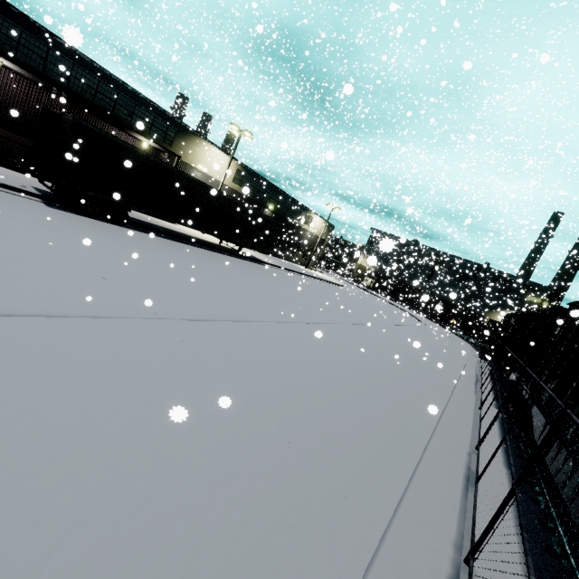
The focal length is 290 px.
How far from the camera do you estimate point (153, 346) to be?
4.79 meters

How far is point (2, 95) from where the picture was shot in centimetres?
1753

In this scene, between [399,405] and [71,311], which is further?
[399,405]

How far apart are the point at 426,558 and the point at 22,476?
171 inches

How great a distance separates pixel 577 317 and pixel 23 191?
65.7 ft

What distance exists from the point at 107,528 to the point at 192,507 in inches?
26.0

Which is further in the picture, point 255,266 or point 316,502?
point 255,266

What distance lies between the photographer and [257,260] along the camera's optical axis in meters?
24.8

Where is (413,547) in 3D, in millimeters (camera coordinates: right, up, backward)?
(1554, -3227, -3617)

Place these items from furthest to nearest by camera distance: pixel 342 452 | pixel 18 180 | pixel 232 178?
pixel 232 178 > pixel 18 180 > pixel 342 452

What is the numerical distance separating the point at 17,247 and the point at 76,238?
9.37 feet

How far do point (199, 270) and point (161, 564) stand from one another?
459 inches

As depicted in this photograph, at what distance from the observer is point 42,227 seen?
30.5 ft

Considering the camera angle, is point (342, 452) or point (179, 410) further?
point (342, 452)

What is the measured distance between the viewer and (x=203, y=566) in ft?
7.18

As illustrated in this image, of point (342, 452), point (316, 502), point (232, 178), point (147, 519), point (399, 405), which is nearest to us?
point (147, 519)

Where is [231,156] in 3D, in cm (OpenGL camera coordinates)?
(-531, 1214, -2634)

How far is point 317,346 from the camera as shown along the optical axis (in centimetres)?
858

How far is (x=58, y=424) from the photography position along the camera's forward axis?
278cm

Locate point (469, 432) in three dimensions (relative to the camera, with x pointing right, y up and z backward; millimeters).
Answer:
(4890, -3904, -7883)

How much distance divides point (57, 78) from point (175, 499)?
24832 mm

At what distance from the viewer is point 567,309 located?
911 centimetres

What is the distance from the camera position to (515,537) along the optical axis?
4.16 m
